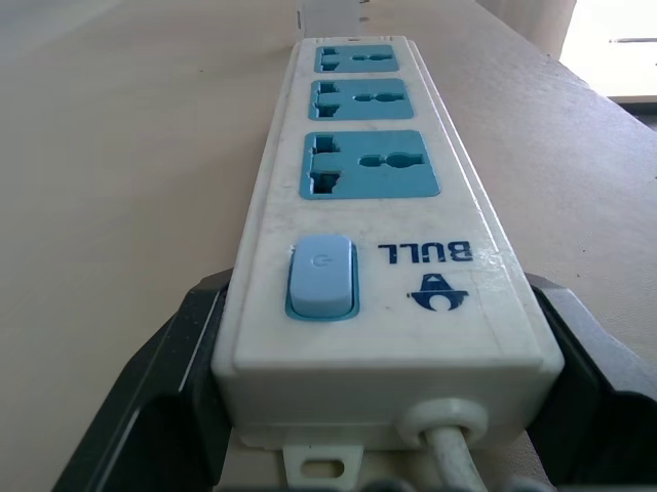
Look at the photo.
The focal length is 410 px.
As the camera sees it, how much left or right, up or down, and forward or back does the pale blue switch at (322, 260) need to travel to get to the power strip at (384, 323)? right by 0.010 meters, down by 0.010 meters, back by 0.007 meters
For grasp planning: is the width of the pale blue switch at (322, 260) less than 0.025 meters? yes
